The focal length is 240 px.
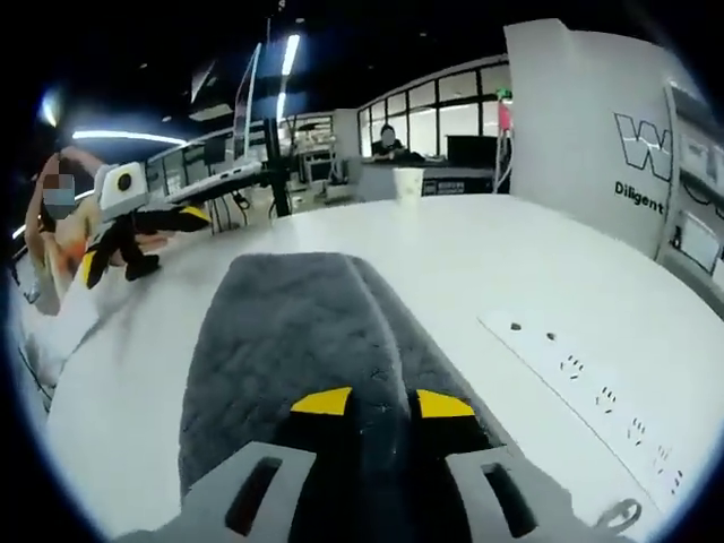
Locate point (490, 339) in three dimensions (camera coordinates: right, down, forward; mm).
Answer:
(87, 44, 164)

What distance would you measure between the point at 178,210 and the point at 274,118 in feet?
1.200

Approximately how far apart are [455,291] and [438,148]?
4400mm

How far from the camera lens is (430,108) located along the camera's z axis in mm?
3461

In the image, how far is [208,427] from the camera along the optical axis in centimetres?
9.7

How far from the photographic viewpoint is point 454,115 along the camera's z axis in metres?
3.093

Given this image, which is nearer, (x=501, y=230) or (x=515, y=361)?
(x=515, y=361)

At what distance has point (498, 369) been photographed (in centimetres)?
14.0

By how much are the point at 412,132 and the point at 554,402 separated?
5.182 m

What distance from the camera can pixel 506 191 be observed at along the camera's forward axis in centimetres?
213.0

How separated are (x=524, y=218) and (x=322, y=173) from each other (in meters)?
5.170

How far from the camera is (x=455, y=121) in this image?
10.263 ft

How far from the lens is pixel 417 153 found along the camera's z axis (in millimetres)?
2332

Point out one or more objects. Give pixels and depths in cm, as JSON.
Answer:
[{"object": "towel", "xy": [294, 327], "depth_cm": 17.7}]

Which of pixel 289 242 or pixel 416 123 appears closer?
pixel 289 242

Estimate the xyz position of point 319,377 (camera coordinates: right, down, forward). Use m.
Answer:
(-0.035, 0.058, 0.137)

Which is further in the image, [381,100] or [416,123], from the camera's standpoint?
[381,100]

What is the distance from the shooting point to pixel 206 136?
402.2cm
